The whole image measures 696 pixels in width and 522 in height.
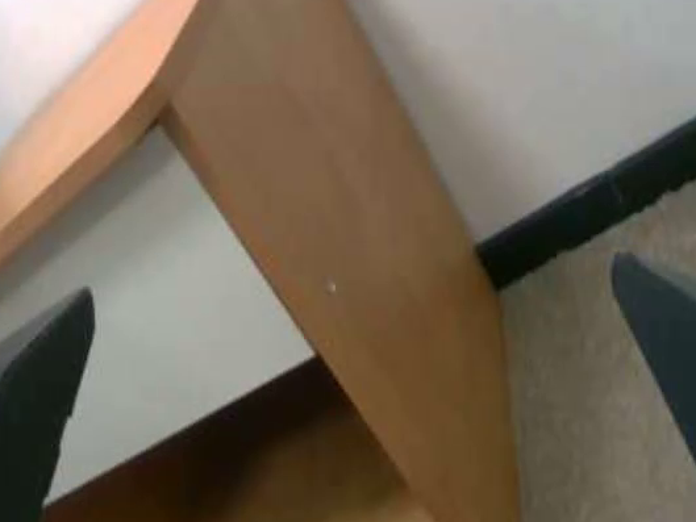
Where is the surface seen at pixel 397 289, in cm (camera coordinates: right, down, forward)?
(3.9, 1.7, 52.5)

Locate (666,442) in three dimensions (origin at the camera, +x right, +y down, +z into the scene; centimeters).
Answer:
(27.1, 11.6, 57.0)

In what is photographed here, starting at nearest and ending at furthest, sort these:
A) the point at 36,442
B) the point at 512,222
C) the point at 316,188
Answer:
the point at 36,442
the point at 316,188
the point at 512,222

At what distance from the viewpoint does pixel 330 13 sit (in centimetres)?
58.7

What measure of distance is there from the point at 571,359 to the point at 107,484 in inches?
19.67

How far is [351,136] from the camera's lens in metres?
0.539

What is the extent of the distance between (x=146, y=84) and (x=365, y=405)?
21.1 cm

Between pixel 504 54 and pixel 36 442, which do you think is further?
pixel 504 54

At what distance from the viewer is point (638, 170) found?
2.300 feet

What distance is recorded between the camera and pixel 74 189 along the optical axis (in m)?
0.336

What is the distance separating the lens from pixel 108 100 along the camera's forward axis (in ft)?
1.258

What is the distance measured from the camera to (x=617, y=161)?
70.5cm

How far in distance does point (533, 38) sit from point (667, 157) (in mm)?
178

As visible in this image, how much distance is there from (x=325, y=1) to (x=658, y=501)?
0.430 metres

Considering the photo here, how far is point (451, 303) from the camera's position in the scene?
63.3 cm

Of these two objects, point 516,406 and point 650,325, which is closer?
point 650,325

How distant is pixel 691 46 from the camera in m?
0.637

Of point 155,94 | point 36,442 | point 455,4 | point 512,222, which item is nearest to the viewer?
point 36,442

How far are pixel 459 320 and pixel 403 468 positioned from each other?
0.203 meters

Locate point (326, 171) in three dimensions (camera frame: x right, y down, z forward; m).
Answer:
(-0.016, -0.050, 0.474)

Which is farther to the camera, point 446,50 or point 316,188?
point 446,50

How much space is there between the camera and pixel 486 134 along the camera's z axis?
70.1cm

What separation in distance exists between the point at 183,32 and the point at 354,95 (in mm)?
232
